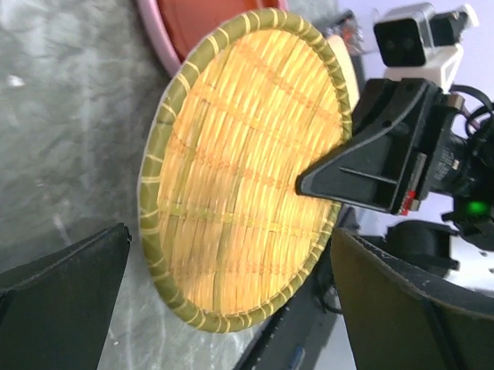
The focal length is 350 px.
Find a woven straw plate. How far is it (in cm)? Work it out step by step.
Pixel: (255, 105)
Edges: (217, 331), (268, 9)
Size in the image = sqrt((268 - 217)**2 + (331 - 9)**2) = 326 px
True size ~ 16.2 cm
Depth = focal length * true size / size in the image = 350 * 16.2 / 326 = 17.4 cm
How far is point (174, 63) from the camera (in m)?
0.21
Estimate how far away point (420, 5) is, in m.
0.26
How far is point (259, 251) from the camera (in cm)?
21.8
